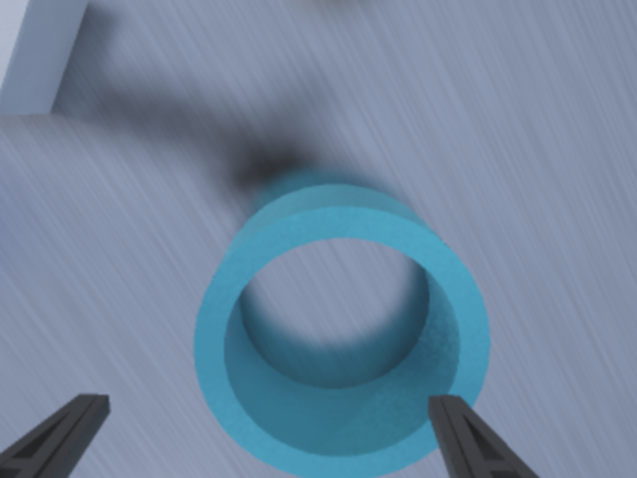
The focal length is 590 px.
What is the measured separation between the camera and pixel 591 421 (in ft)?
0.816

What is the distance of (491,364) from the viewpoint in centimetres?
24.2

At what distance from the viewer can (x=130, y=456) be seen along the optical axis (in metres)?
0.248

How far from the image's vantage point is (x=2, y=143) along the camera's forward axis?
21.7cm

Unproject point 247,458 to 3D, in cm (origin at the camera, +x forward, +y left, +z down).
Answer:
(24.9, 3.1, 9.5)

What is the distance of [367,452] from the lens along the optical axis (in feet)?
0.644

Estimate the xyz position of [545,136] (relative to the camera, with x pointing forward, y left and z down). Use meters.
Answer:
(0.221, -0.084, -0.038)

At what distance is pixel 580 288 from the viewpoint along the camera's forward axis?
0.235 m

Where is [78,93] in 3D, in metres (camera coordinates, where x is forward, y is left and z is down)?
(0.213, 0.087, -0.053)

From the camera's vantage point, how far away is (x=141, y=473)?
250 millimetres

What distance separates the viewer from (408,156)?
0.726 feet

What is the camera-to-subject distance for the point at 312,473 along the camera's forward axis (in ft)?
0.647
